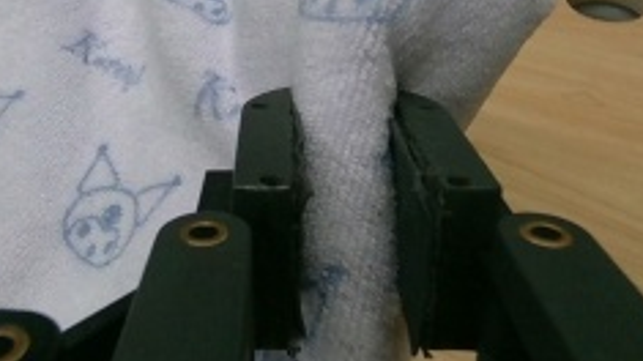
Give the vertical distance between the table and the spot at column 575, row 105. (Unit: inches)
0.0
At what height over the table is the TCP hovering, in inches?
6.0
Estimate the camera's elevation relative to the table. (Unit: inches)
9.2
